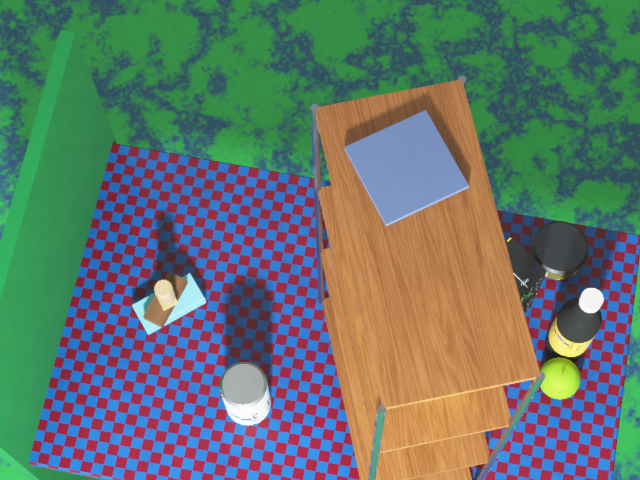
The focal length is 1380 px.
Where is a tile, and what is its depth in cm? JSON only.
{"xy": [406, 167], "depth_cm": 139.6}
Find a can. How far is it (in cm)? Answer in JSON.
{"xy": [245, 393], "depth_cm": 190.2}
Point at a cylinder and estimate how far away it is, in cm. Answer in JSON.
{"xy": [164, 292], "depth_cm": 197.9}
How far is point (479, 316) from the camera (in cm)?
134.9
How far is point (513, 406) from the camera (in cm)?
201.6
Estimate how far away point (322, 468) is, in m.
1.989
